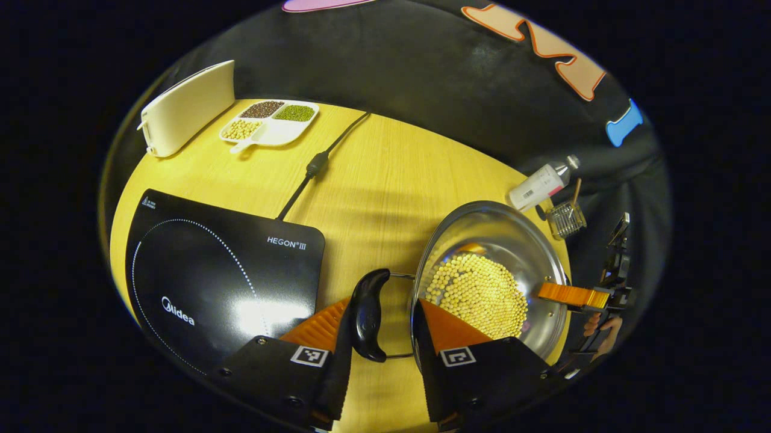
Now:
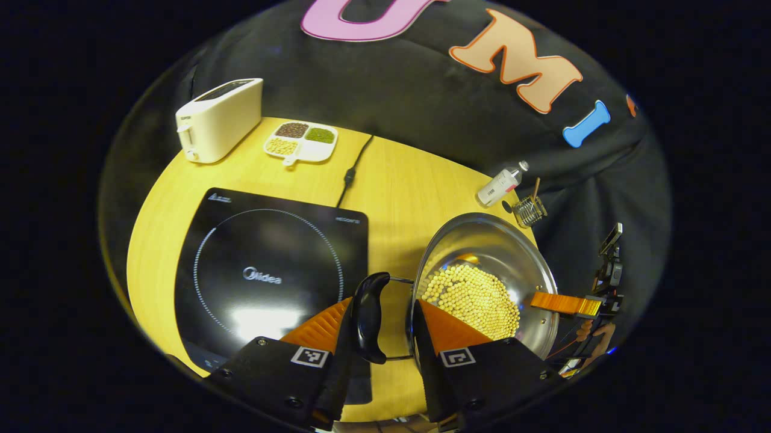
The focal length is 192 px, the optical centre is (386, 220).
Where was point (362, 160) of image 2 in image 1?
[346, 142]
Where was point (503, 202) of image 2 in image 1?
[537, 206]
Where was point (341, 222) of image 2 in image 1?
[272, 244]
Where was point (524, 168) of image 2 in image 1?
[574, 165]
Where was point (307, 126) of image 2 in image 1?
[282, 104]
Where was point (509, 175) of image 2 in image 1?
[555, 173]
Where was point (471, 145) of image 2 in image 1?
[501, 130]
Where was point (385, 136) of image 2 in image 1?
[385, 113]
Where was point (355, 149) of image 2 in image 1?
[338, 127]
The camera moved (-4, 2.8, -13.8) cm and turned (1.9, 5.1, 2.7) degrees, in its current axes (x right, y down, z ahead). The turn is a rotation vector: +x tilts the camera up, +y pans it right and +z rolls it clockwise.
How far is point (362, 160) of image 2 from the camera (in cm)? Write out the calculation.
In image 1: (346, 142)
Lens distortion: too large to triangulate
Depth by eye ≈ 41.8 cm
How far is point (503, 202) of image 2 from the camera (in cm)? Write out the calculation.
In image 1: (537, 206)
Lens distortion: too large to triangulate
Depth by eye ≈ 58.1 cm
